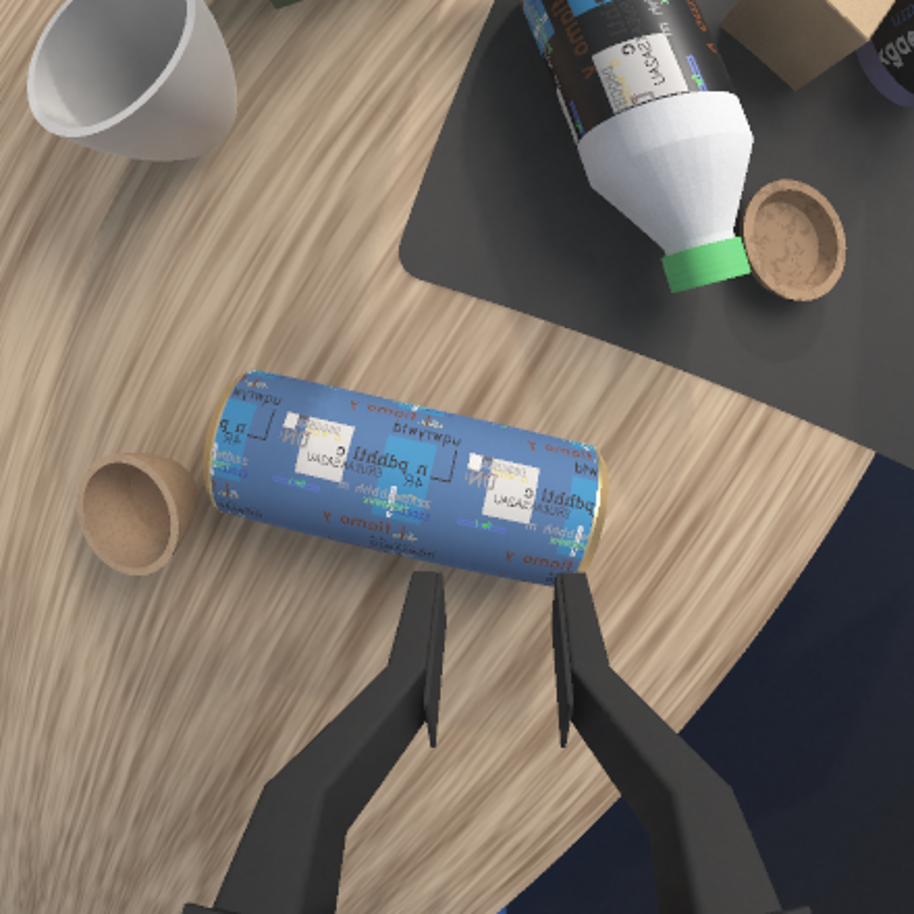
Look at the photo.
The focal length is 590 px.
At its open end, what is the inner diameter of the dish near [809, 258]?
About 43 mm
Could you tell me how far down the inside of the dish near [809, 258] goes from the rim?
About 10 mm
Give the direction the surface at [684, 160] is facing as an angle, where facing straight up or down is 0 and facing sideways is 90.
About 35°
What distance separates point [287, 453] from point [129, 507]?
About 104 mm
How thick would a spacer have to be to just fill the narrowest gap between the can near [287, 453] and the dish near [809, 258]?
About 97 mm
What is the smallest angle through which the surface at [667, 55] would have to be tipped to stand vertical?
About 87°
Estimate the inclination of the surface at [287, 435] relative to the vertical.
About 65°
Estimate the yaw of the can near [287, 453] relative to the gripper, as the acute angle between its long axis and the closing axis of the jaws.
About 13°
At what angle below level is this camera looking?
About 79°
